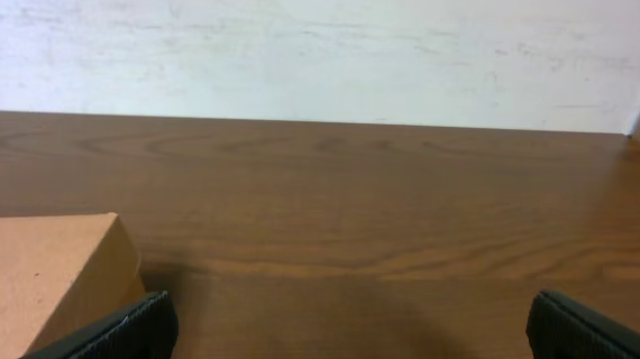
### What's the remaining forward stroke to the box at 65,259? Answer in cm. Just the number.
9.1

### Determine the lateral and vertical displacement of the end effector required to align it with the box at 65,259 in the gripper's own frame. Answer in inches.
left by 6.2 and down by 1.9

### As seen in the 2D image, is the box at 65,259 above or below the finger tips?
above

